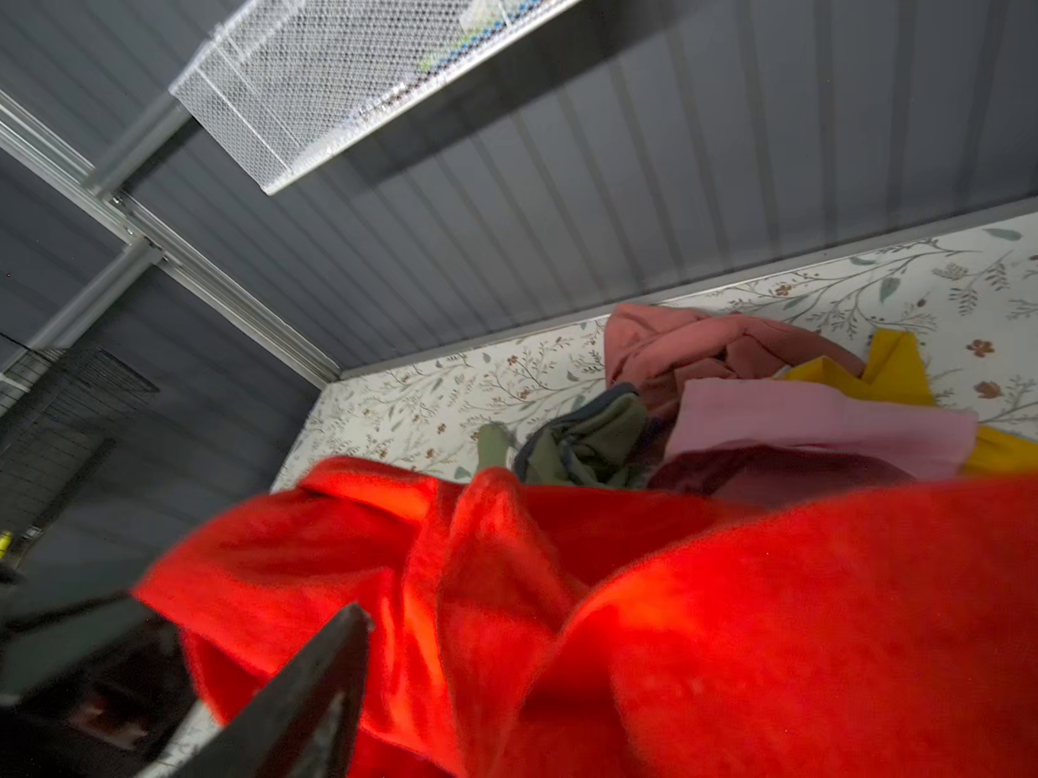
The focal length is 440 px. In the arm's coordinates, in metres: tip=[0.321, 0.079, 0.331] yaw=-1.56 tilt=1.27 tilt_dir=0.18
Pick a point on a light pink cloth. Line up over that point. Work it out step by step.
Light pink cloth: pixel (736, 414)
Going straight down, the gripper lands at: (746, 761)
Error right in the image ~ 0.067 m (measured parallel to the ground, though from here the point appears left of the landing spot)
Error up in the image ~ 0.190 m
Image right, in the arm's axes = (cos(yaw), sin(yaw)) = (cos(-1.56), sin(-1.56)) = (0.011, -1.000)
Image up, in the arm's axes = (-sin(yaw), cos(yaw)) = (1.000, 0.011)
Move = error right * image right + error up * image up = 0.067 * (0.011, -1.000) + 0.190 * (1.000, 0.011) = (0.191, -0.065) m
Target = tip + move = (0.321, 0.079) + (0.191, -0.065) = (0.512, 0.014) m
Length of the move = sqrt(0.191**2 + (-0.065)**2) = 0.202 m
Lined up already (within 0.02 m)? 0.202 >= 0.02, so no
